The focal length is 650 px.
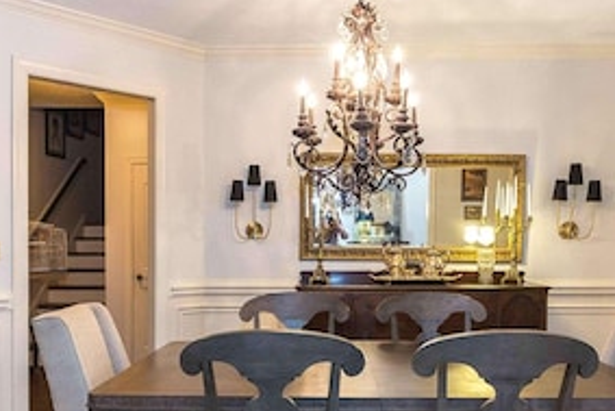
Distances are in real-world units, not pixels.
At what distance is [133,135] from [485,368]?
4.46m

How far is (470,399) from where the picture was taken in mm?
2098

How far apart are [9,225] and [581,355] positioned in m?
3.07

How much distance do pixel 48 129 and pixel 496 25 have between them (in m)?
5.02

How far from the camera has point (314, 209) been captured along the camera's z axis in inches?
180

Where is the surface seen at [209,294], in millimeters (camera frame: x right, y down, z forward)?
(-689, 629, 4547)

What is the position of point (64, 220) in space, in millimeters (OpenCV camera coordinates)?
(-2778, 178, 7389)

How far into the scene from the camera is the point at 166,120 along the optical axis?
4402 mm

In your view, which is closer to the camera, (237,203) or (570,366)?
(570,366)

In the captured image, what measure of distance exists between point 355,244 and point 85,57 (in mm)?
2151

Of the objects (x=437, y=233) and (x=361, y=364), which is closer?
(x=361, y=364)

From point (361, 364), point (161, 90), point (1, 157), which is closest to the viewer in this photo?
point (361, 364)

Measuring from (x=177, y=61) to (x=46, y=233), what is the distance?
255cm

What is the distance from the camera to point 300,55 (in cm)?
458

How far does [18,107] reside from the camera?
370 cm

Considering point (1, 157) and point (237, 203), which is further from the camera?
point (237, 203)

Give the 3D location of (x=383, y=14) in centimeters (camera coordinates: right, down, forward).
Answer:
(45, -114, 390)

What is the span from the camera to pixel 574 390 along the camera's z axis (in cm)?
219

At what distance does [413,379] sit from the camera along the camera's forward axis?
94.5 inches

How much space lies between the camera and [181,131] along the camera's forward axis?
4487mm

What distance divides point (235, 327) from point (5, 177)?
1786 millimetres

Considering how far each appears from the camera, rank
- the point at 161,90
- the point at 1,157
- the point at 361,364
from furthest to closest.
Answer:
the point at 161,90 > the point at 1,157 > the point at 361,364

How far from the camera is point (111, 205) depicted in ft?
19.0
